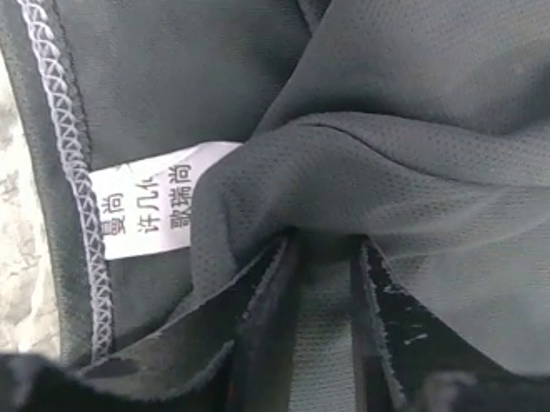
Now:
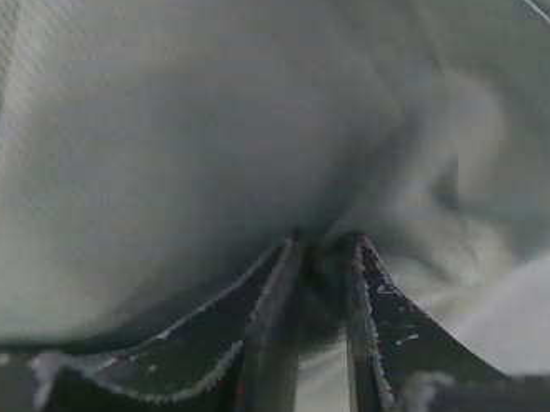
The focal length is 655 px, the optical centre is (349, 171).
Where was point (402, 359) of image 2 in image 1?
on the gripper
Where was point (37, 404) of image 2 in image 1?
on the gripper
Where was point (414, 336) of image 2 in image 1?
on the gripper
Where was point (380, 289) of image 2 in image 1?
on the gripper
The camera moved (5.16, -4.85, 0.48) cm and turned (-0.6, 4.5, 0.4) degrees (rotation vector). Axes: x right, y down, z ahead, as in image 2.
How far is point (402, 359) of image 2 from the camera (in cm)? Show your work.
Match in image 1: it moves with the camera, so can't triangulate
Estimated depth ≈ 8.0 cm
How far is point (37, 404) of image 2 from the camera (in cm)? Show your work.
Match in image 1: it moves with the camera, so can't triangulate
Estimated depth ≈ 3.3 cm
